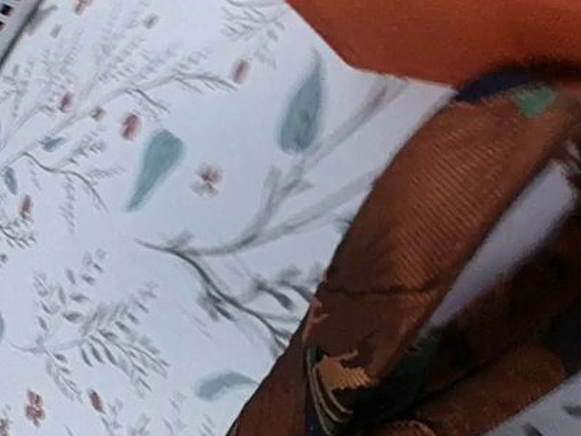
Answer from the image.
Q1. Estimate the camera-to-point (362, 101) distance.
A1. 0.13 metres

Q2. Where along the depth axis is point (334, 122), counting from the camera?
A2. 0.14 metres

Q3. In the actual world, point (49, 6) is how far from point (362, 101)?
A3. 0.22 metres

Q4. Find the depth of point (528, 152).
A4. 0.07 metres

